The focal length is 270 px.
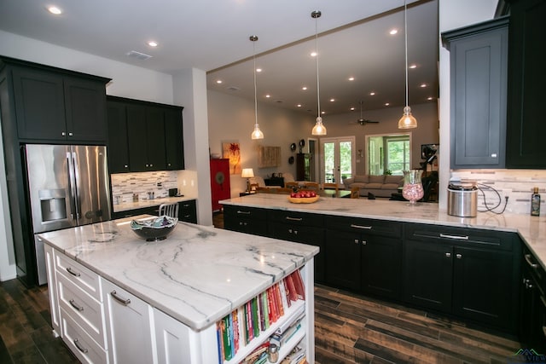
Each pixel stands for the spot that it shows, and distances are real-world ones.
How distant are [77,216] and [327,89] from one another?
624 centimetres

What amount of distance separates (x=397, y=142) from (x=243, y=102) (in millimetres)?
6694

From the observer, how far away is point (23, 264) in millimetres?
3416

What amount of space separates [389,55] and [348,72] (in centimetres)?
100

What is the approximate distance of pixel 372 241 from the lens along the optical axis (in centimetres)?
271

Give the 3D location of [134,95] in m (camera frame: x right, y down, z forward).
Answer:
(-2.45, -1.54, 4.77)

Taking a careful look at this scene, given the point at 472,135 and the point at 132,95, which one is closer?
the point at 472,135

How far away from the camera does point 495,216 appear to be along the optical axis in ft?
8.09

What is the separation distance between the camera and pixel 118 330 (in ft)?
4.90

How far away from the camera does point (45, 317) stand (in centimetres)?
267

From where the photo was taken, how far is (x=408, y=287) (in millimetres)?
2562

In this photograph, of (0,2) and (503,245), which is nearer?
(503,245)

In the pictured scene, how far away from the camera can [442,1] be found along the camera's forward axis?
8.82 ft

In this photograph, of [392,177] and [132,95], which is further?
[392,177]

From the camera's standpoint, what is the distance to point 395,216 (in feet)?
8.38

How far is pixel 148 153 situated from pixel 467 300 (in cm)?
476

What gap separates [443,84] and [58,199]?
4617 mm

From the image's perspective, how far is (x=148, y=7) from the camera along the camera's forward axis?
2975mm

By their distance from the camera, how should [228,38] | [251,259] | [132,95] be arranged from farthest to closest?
[132,95]
[228,38]
[251,259]

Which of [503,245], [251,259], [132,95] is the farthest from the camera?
[132,95]

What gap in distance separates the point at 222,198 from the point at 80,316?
17.2ft

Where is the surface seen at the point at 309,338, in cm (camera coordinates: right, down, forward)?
(23, 99, 170)

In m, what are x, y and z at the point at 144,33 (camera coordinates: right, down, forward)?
(-1.71, -1.97, 3.59)
